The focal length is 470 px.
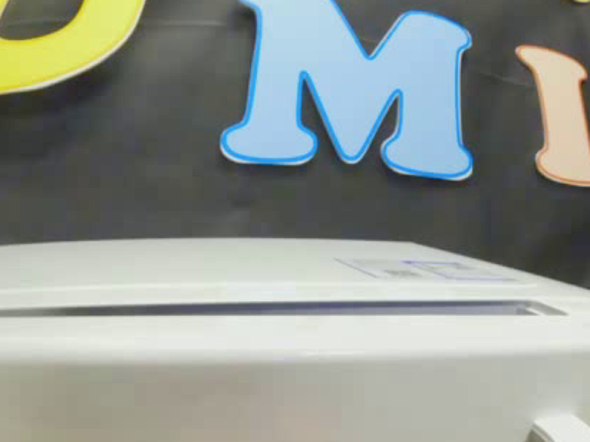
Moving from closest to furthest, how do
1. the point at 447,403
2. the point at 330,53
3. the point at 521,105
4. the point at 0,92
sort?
the point at 447,403 < the point at 0,92 < the point at 330,53 < the point at 521,105

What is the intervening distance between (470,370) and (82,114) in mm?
502

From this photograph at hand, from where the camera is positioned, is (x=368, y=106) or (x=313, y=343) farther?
(x=368, y=106)

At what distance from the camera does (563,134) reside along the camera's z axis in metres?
0.71

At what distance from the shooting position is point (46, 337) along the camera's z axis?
107 mm

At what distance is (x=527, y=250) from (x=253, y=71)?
49.8 cm

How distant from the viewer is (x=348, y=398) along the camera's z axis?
117mm

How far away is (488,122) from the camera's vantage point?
0.66 meters

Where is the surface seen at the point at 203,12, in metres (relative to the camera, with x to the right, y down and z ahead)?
(-0.117, -0.313, 0.529)

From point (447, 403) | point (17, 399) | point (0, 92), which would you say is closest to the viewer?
point (17, 399)

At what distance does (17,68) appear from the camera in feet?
1.46

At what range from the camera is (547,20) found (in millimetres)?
740

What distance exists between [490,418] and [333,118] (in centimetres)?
50.4

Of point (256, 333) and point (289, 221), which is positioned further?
point (289, 221)

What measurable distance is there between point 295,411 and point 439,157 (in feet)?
1.89

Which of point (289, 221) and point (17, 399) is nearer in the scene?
point (17, 399)

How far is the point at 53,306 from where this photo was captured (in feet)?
0.46

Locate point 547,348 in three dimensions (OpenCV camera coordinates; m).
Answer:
(0.083, 0.043, 0.129)

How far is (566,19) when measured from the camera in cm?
76.4

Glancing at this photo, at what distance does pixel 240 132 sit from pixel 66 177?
0.677ft

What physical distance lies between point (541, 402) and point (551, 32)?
0.90 metres

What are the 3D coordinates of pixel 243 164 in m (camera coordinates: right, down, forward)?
(-0.061, -0.078, 0.542)

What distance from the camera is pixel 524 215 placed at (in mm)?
664
